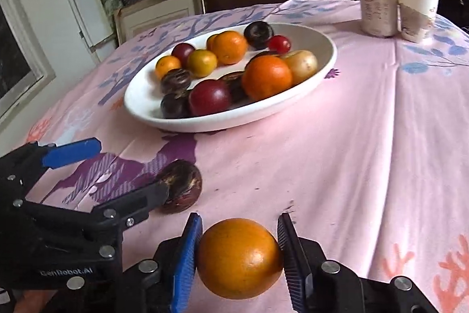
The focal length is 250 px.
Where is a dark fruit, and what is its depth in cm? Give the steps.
Pixel: (210, 96)
Edge pixels: (188, 101), (229, 91)
Apparent size = √((229 - 188)² + (101 - 91)²) = 42 px
Physical size ≈ 3.8 cm
Depth = focal length · physical size / apparent size = 250 · 3.8 / 42 = 22.6 cm
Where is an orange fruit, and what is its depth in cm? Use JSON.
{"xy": [237, 254], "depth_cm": 9.3}
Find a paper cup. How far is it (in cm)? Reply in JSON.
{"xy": [417, 3], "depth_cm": 23.5}
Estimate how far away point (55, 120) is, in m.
0.380
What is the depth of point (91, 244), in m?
0.094
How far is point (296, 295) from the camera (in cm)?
7.8
